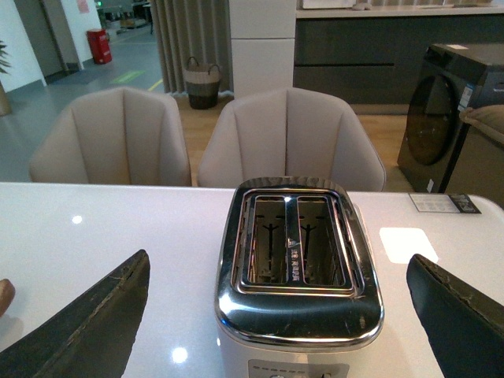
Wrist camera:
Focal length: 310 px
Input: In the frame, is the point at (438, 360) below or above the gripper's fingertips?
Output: below
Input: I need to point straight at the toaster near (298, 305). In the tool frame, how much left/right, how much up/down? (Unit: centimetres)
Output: 3.1 cm right, 14.8 cm down
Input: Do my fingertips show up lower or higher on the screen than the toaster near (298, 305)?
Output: higher
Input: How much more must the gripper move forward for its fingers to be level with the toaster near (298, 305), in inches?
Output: about 4.2 in
